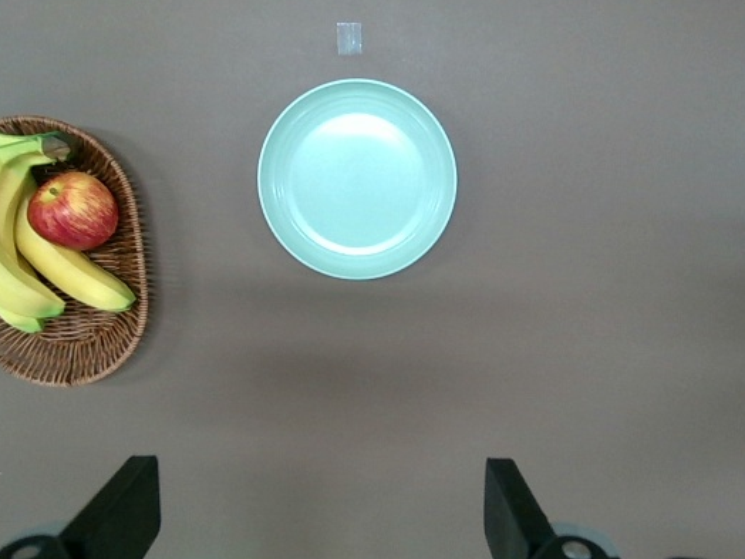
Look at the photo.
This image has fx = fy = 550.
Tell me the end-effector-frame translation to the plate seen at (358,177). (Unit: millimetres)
Move 10 mm to the right, 112 mm up and 414 mm forward.

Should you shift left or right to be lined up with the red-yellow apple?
For the red-yellow apple, it's left.

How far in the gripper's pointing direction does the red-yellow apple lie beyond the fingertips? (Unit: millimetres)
The red-yellow apple is 348 mm ahead.

